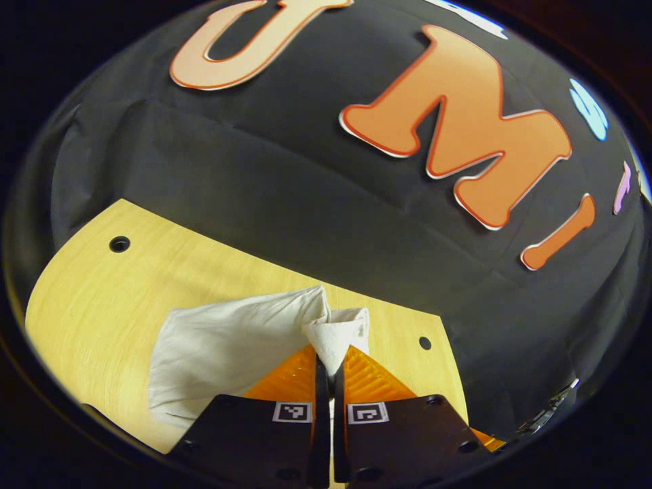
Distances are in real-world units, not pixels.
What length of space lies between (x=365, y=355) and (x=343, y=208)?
12.13 inches

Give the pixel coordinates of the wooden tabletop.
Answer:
[100, 305]

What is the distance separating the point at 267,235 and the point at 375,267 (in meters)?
0.26

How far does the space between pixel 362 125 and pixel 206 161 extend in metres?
0.28

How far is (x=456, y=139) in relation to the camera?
242 millimetres

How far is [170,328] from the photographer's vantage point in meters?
0.27

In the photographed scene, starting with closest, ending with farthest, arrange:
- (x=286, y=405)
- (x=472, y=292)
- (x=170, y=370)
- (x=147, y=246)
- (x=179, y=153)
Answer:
(x=286, y=405) < (x=170, y=370) < (x=179, y=153) < (x=147, y=246) < (x=472, y=292)

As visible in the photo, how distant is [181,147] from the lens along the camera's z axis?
1.032ft

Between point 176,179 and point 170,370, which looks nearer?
point 170,370

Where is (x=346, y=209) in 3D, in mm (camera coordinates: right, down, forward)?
(37, -71, 382)

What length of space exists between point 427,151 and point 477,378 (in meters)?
0.88

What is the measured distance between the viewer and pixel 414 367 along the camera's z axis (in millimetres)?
446

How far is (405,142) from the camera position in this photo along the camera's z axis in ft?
0.88

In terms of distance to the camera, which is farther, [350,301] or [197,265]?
[350,301]

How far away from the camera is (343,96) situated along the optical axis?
23.4cm

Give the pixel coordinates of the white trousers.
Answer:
(236,346)

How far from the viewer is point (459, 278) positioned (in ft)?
1.60

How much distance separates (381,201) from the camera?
0.36 metres

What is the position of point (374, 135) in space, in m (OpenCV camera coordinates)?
(0.068, -0.177, 0.269)
